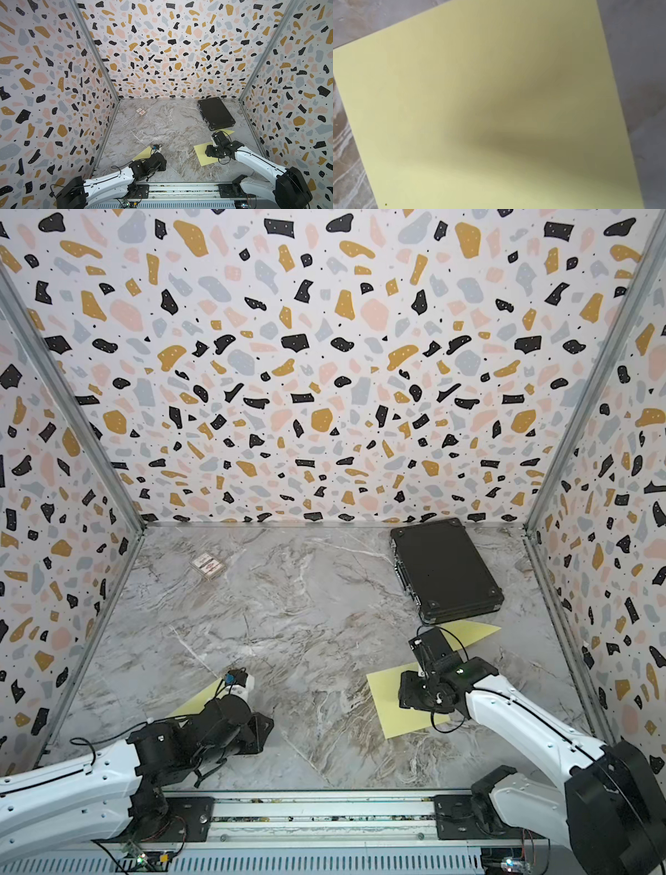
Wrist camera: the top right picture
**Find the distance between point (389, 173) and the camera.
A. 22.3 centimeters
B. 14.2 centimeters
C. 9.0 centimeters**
B

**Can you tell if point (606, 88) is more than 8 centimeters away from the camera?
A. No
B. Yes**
B

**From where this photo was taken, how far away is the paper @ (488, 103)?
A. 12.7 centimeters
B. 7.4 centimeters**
A

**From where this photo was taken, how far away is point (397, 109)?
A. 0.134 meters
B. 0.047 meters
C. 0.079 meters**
A

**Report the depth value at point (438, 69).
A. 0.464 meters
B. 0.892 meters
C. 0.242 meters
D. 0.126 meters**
D

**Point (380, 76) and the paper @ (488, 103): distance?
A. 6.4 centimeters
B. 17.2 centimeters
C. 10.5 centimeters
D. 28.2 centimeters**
A

